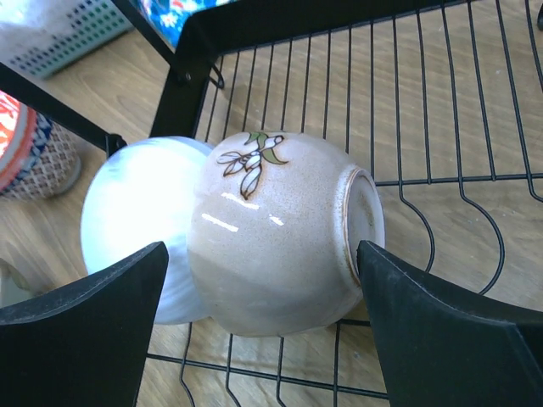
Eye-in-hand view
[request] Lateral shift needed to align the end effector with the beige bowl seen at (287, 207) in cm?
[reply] Compared with the fingertips, the beige bowl seen at (287, 207) sits off to the side by 1.1 centimetres right.
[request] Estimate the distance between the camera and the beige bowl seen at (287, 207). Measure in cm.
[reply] Relative to the camera, the beige bowl seen at (287, 207) sits at a depth of 13.2 centimetres.
